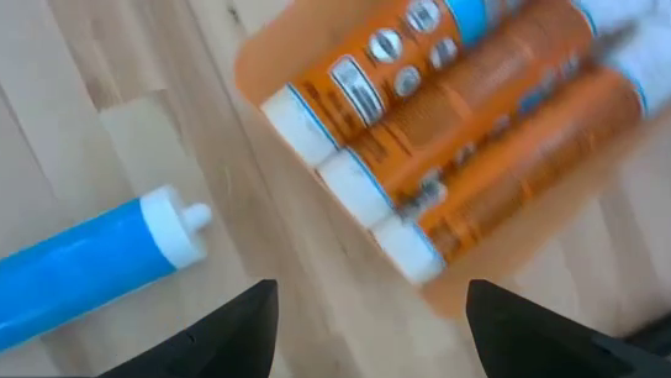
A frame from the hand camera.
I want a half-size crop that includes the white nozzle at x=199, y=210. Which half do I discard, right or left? right
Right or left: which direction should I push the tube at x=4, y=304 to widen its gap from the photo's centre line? left
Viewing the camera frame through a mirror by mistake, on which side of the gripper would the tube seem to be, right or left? right
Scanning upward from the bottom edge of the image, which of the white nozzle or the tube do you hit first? the tube
